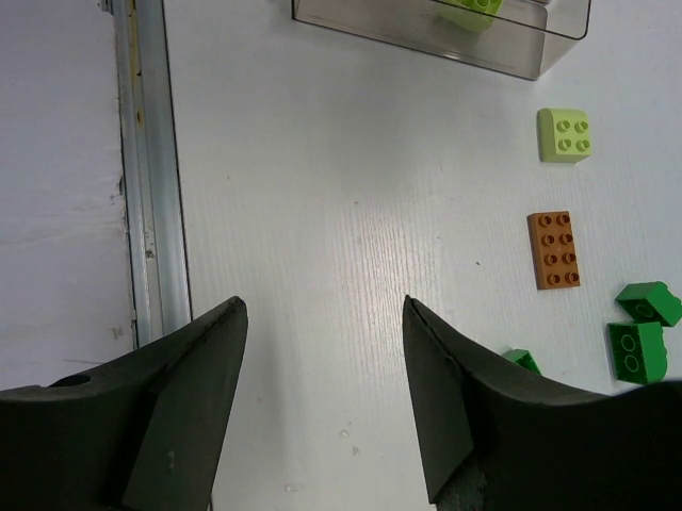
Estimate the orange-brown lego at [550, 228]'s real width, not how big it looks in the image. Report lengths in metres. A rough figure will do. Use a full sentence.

To grasp the orange-brown lego at [550, 228], the gripper must open about 0.03 metres.

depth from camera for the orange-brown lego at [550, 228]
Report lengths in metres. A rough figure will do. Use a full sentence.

The z-distance from the camera to the orange-brown lego at [550, 228] is 0.34 metres.

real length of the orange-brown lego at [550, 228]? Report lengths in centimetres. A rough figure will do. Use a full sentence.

The estimate for the length of the orange-brown lego at [550, 228] is 6 centimetres.

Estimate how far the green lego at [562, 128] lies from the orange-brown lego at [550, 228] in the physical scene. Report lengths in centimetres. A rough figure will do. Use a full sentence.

As the crow flies, the orange-brown lego at [550, 228] to the green lego at [562, 128] is 8 centimetres.

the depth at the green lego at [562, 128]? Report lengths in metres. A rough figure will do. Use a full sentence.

The range from the camera to the green lego at [562, 128] is 0.34 metres.

